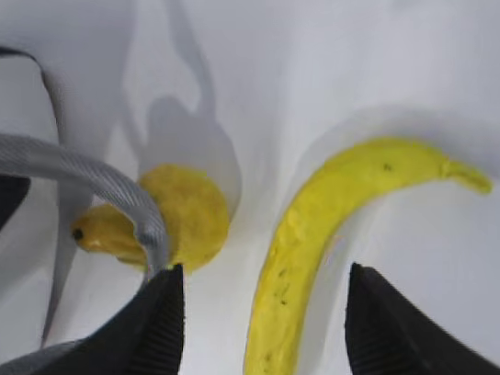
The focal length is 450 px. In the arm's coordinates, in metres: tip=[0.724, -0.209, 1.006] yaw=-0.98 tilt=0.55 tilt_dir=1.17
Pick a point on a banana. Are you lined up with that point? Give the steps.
Banana: at (287, 278)
Going straight down, the gripper lands at: (347, 249)
Offset right in the image ≈ -0.034 m
Offset up in the image ≈ -0.016 m
Image right, in the arm's axes = (cos(yaw), sin(yaw)) = (cos(-0.98), sin(-0.98)) = (0.557, -0.830)
Image up, in the arm's axes = (-sin(yaw), cos(yaw)) = (0.830, 0.557)
Move = offset right × image right + offset up × image up = -0.034 × (0.557, -0.830) + (-0.016) × (0.830, 0.557) = (-0.032, 0.019) m
New position = tip + move = (0.724, -0.209) + (-0.032, 0.019) = (0.692, -0.190) m
Distance to move = √((-0.032)² + 0.019²) = 0.037 m
Lined up (within 0.02 m)? 0.037 ≥ 0.02, so no
